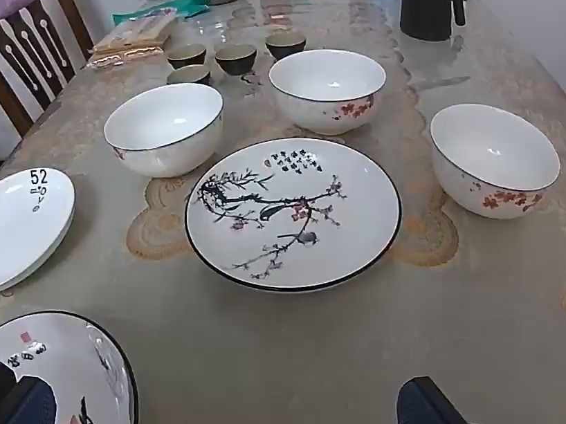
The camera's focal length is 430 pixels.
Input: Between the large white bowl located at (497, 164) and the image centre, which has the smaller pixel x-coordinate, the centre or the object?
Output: The centre
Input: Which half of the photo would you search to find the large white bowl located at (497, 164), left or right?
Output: Right
